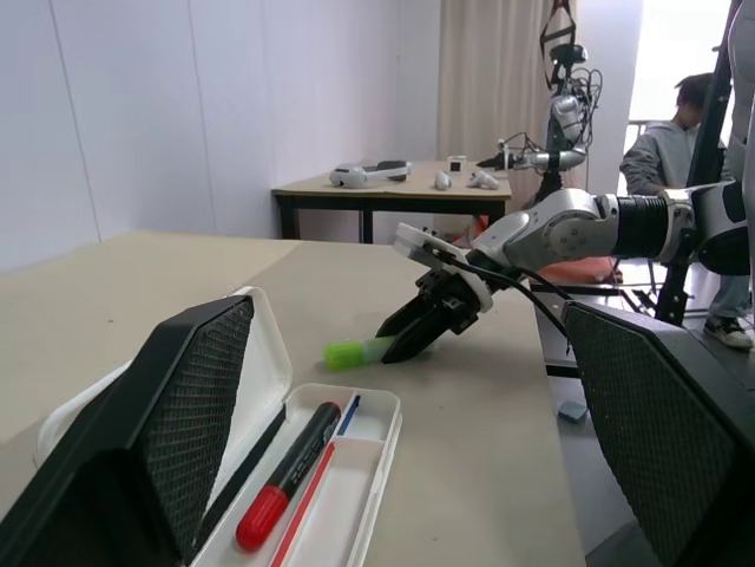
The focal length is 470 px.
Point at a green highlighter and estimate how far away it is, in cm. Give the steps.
Location: (345, 354)
Opposite edges: (323, 358), (388, 349)
Span in the image = sqrt((388 - 323)^2 + (358 - 349)^2) = 66 px
Actual span ≈ 5.8 cm
Distance = focal length * actual span / span in the image = 470 * 5.8 / 66 = 41.3 cm
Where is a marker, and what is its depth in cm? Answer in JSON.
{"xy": [268, 507], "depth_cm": 25.1}
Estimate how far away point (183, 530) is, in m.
0.068
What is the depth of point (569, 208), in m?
0.397
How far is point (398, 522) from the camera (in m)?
0.246
